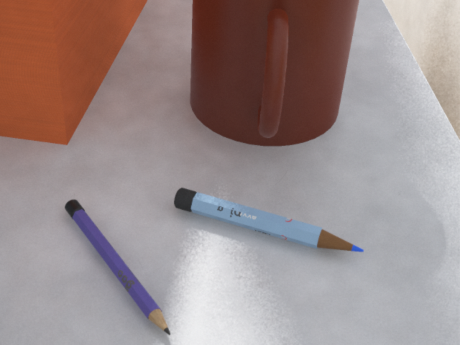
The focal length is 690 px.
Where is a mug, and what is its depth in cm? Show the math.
Location: (241, 67)
Edges: (190, 73), (345, 73)
Size in pixels = 345 − 190 = 155 px
Actual size ≈ 8.6 cm
Depth = focal length × actual size ÷ size in pixels = 690 × 8.6 ÷ 155 = 38.3 cm
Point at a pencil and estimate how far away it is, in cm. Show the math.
Location: (259, 221)
Edges: (174, 196), (363, 250)
Size in pixels = √((363 − 174)² + (250 − 196)²) = 197 px
Actual size ≈ 9.2 cm
Depth = focal length × actual size ÷ size in pixels = 690 × 9.2 ÷ 197 = 32.2 cm
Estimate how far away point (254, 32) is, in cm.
34.4
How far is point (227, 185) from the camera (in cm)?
35.8
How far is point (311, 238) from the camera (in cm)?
31.9
